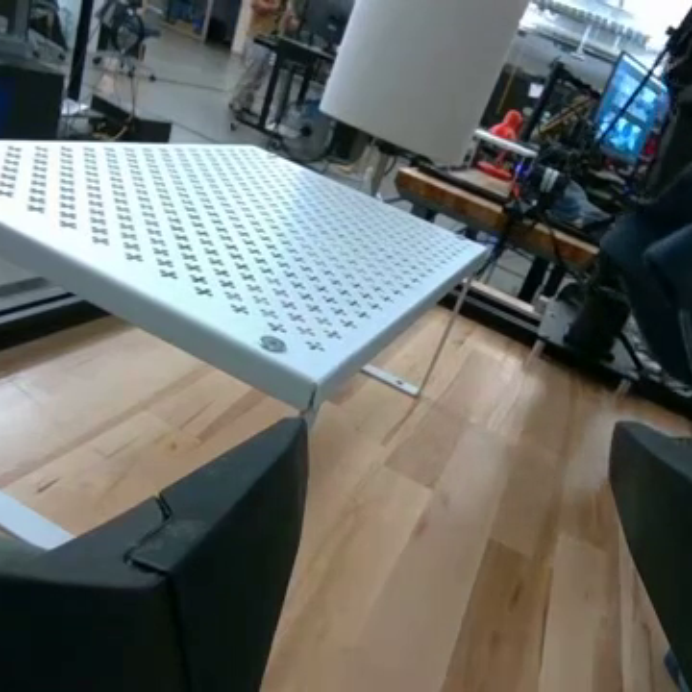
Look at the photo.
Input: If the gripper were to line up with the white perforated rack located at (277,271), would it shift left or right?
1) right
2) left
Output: 2)
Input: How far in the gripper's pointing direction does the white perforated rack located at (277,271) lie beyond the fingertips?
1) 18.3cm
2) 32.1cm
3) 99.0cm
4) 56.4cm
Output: 1)
